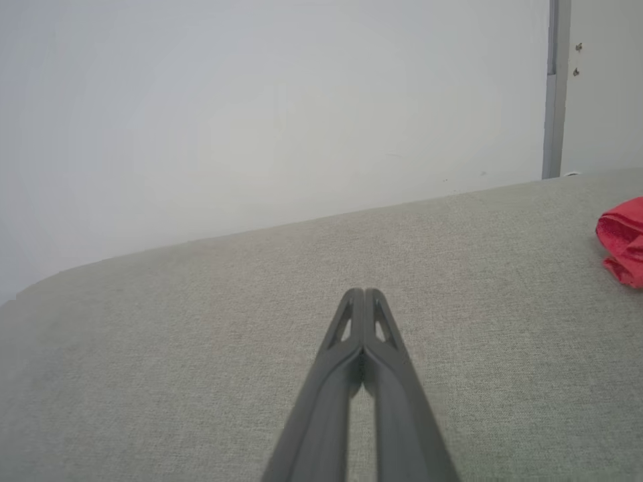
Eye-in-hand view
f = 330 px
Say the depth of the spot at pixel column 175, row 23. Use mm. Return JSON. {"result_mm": 531}
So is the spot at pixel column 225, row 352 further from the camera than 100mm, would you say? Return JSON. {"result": true}
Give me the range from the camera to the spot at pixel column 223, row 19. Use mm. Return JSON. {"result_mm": 519}
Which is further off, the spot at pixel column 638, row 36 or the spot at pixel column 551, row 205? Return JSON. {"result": "spot at pixel column 638, row 36"}
